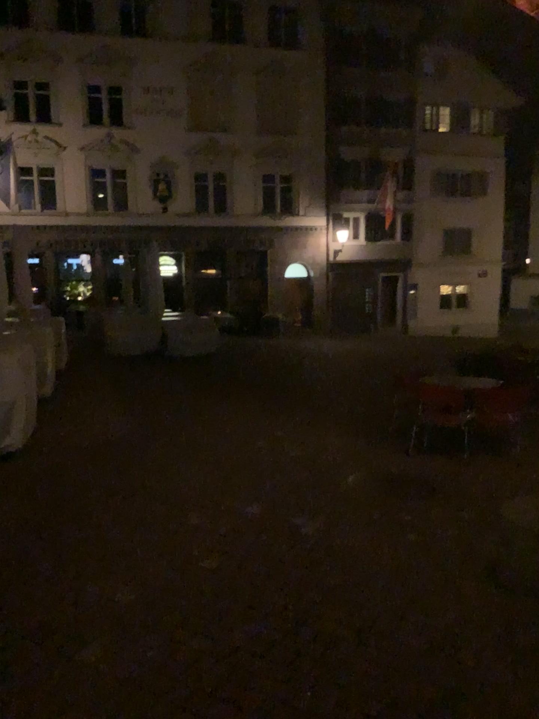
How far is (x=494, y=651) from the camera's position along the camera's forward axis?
8.77 ft

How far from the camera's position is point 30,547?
346 cm

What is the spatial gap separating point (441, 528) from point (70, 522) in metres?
2.45

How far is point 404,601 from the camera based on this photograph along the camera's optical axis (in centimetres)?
307

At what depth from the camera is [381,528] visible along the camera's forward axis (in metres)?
4.03

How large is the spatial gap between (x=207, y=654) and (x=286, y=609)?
53cm

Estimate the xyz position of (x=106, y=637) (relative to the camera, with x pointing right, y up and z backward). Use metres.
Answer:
(-0.70, -1.24, -2.61)

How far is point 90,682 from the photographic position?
2.32 m

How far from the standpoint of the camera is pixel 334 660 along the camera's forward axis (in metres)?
2.54

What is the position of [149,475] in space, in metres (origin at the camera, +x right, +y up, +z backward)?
(-0.97, -1.00, -4.86)

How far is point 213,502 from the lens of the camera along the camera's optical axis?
14.2 feet

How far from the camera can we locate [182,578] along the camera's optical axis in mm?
3182

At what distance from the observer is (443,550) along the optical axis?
3.72 meters

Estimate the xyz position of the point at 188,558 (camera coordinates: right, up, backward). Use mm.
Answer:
(-458, -1182, -3420)
